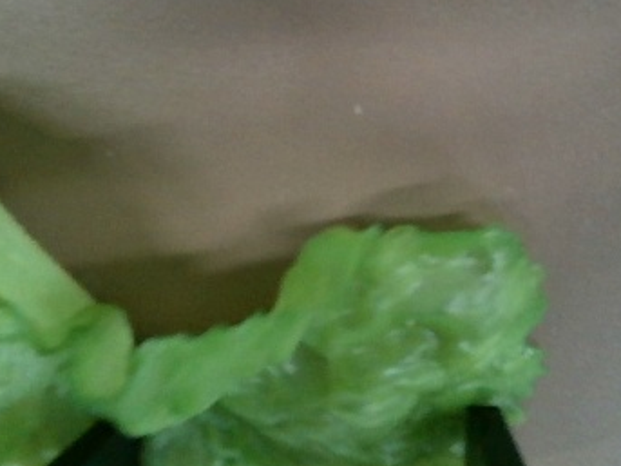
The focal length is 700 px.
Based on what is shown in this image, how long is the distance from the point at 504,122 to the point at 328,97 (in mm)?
30

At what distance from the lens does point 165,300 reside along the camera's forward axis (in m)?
0.135

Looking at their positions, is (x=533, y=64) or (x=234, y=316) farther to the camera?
(x=234, y=316)

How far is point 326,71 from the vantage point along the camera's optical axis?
0.112 m

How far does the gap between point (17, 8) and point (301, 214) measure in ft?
0.184

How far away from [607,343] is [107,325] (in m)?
0.097

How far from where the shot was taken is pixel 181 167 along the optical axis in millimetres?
120

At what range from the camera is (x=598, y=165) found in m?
0.120

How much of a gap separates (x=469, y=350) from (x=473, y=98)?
45mm

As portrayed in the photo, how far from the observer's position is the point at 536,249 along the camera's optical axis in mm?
129

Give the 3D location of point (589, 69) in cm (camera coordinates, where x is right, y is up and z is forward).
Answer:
(4.6, 2.7, 11.1)

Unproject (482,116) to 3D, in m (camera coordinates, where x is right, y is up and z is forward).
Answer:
(0.029, 0.020, 0.115)

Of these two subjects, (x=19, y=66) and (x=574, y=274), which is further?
(x=574, y=274)

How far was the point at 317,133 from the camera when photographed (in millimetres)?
117

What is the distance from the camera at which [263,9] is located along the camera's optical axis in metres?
0.107

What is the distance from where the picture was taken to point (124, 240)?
12.7 centimetres

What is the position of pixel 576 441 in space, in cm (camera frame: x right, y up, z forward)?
(5.9, -4.6, 15.5)

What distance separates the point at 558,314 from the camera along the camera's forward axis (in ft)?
0.449

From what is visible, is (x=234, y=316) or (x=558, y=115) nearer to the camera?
(x=558, y=115)

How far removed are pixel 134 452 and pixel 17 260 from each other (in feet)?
0.158

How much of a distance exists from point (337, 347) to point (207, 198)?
0.113ft
